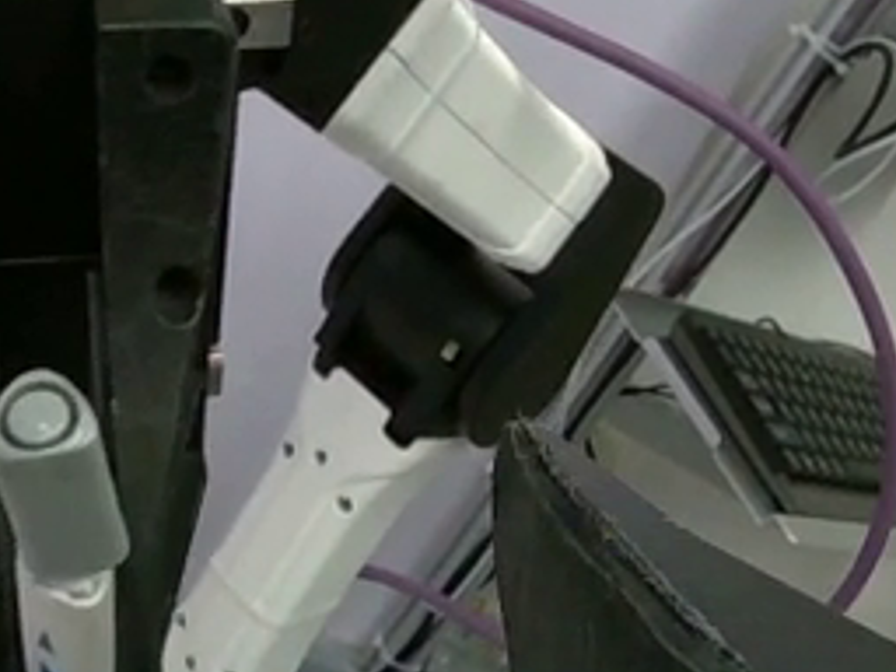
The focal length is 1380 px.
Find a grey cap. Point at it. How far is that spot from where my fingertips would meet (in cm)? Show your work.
Where the fingertips would meet: pixel (210, 448), depth ≈ 14.9 cm
Grey cap: pixel (40, 442), depth ≈ 15.6 cm
Ahead = object depth - fingertip depth = 15.6 - 14.9 = 0.7 cm
Right of the fingertips ≈ -2.0 cm
Down from the fingertips ≈ 0.0 cm
Straight-line distance = √(ahead² + right² + down²) = √(0.7² + (-2.0)² + 0.0²) = 2.1 cm
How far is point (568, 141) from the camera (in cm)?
48.0
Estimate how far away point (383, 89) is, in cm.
38.2
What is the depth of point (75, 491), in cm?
16.1
